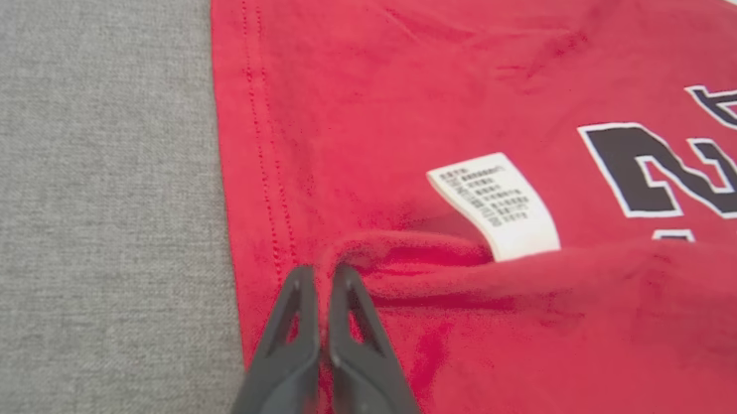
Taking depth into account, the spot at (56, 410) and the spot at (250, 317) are 5.1 cm apart.
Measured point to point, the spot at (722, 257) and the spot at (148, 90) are 19.3 cm apart.
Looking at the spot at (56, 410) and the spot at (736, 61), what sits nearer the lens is the spot at (56, 410).
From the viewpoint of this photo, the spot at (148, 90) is 16.1 cm away.
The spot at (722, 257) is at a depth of 15.8 cm.
